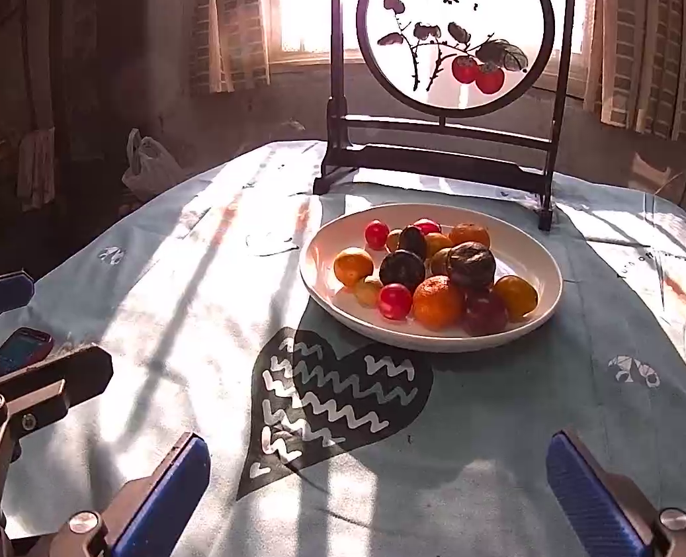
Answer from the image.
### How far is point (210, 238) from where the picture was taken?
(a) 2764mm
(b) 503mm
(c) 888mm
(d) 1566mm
b

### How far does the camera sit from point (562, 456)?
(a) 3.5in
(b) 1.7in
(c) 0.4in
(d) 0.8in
a

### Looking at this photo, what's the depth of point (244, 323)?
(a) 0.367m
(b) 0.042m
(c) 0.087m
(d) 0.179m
a

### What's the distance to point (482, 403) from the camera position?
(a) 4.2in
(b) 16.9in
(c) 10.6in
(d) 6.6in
c

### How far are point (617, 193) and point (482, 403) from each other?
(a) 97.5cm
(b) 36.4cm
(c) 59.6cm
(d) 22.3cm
c

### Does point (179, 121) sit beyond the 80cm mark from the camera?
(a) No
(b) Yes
b

